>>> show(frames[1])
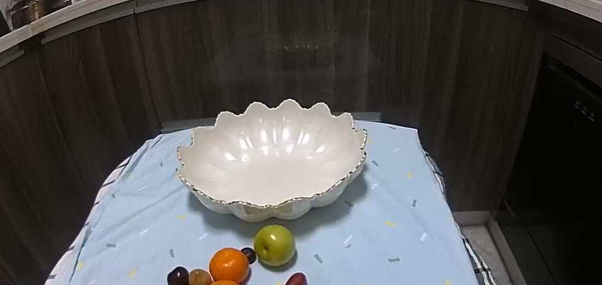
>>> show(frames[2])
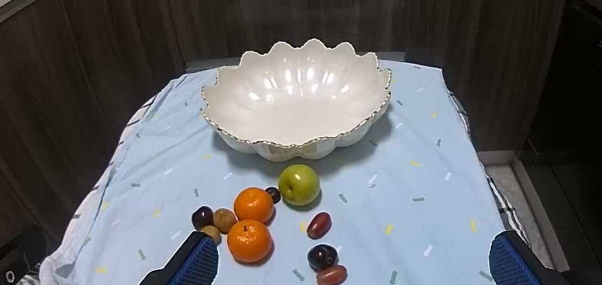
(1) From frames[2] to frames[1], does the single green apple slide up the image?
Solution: No
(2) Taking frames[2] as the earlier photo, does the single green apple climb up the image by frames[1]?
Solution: No
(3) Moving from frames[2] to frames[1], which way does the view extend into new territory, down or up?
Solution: Up
